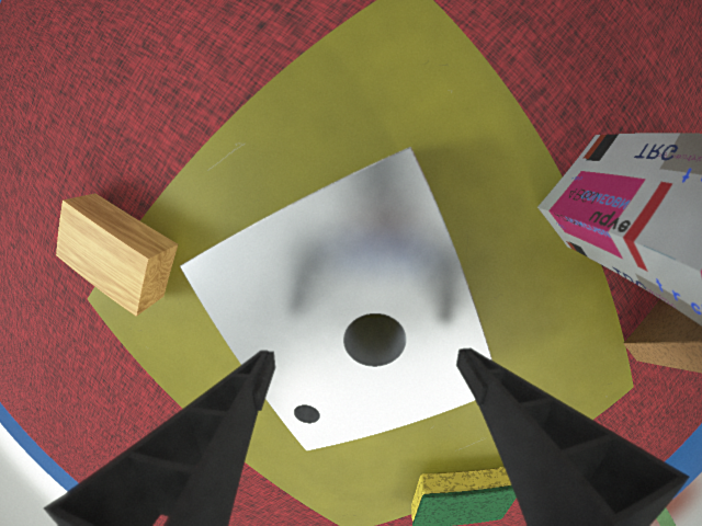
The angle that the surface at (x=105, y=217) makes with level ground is 90°.
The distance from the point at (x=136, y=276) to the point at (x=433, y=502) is 280 mm.
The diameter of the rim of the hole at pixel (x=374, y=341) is 29 mm.
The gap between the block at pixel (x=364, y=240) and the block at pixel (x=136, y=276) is 34 mm.
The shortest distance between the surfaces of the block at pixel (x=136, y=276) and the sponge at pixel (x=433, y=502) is 256 mm.
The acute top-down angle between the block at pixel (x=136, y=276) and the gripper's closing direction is 28°.
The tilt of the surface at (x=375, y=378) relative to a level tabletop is 0°.
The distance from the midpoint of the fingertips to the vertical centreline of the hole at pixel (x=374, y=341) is 4 mm.
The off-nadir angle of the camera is 18°.
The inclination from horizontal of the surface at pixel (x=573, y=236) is 90°.
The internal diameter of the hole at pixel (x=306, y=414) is 15 mm.
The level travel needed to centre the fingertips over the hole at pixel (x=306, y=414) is 61 mm.
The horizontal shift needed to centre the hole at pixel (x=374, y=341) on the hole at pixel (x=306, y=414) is 59 mm.
